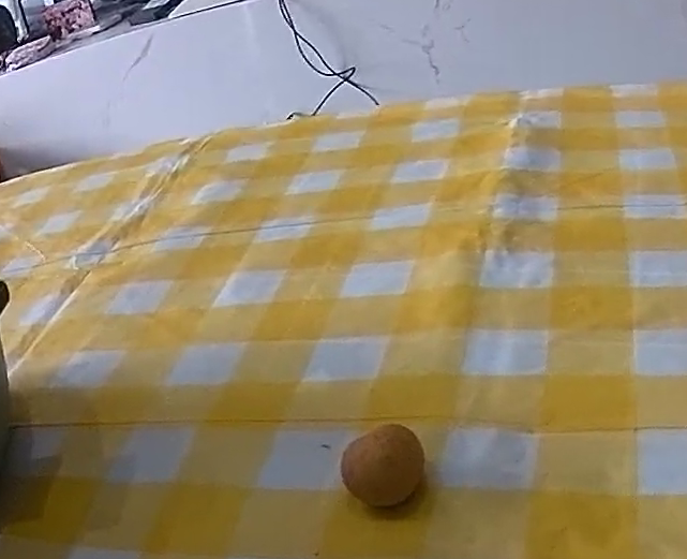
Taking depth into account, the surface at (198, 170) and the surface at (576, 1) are 1272mm apart.
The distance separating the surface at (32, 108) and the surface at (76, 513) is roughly 1893mm.
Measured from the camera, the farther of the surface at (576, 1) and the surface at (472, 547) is the surface at (576, 1).
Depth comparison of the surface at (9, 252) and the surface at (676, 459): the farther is the surface at (9, 252).
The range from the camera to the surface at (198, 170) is 535mm.
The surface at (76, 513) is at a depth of 275mm.
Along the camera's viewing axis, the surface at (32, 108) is 1948mm out.
